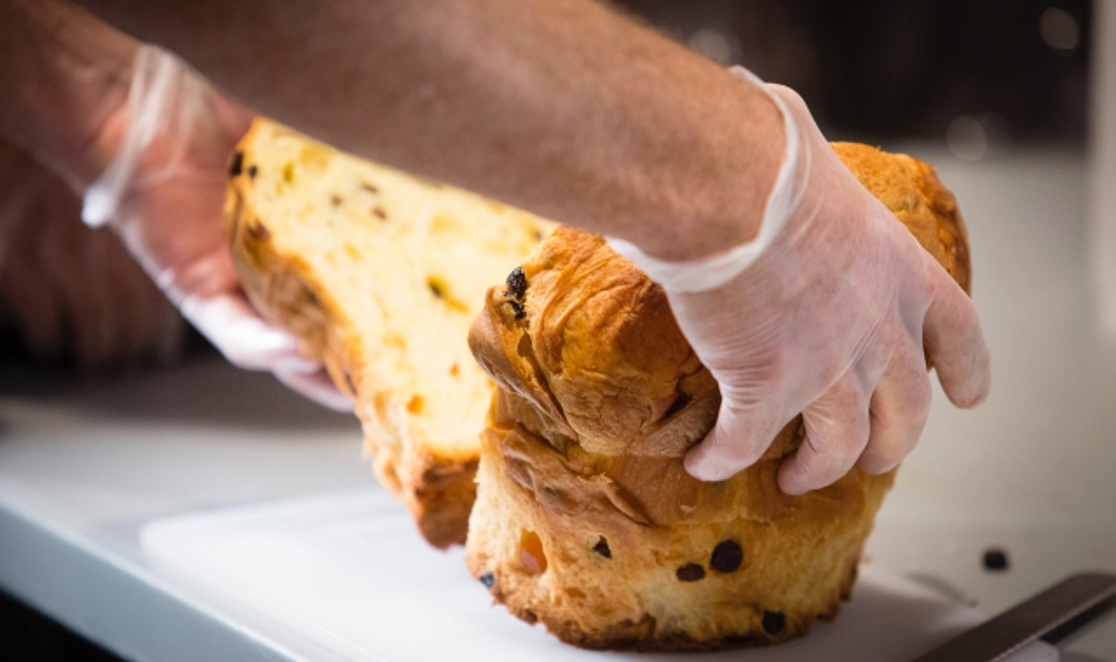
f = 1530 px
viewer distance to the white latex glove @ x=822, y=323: 526 mm.
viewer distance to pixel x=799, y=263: 517 mm.
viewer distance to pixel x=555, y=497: 590 mm.
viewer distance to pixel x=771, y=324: 519 mm.
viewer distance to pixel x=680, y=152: 481 mm.
